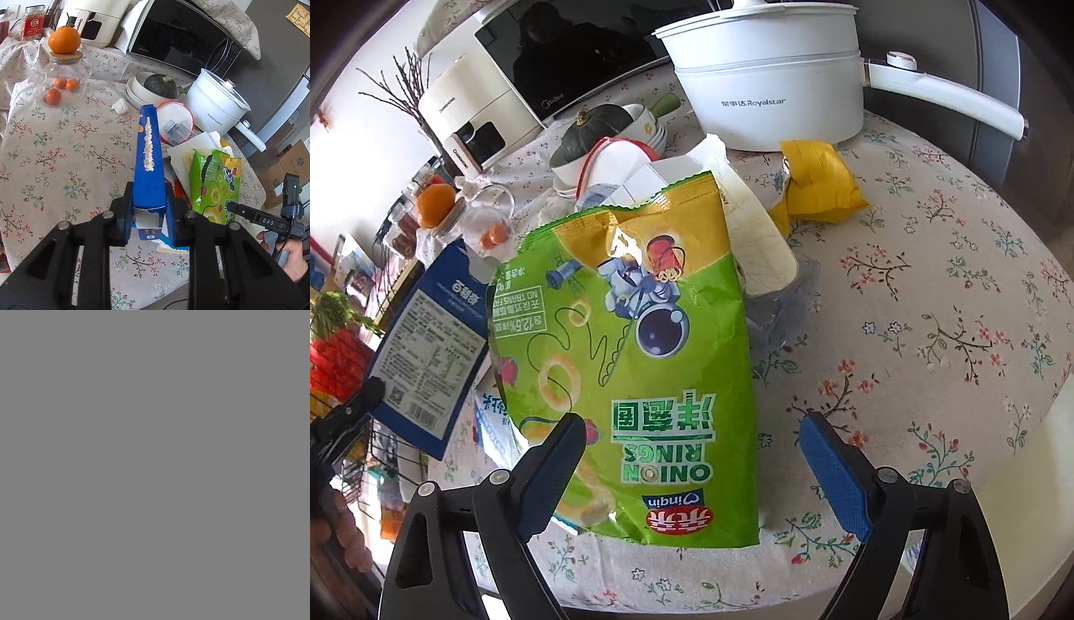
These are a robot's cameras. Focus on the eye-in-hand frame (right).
Please compute the straight-line distance between the white electric pot at (768,86) and the yellow wrapper at (821,184). No need to be exact.
4 inches.
Find the distance between the yellow wrapper at (821,184) and the camera. No need to be exact.
8 inches.
Is it point (558,374) or point (857,303) that's closer to the camera?
Point (558,374).
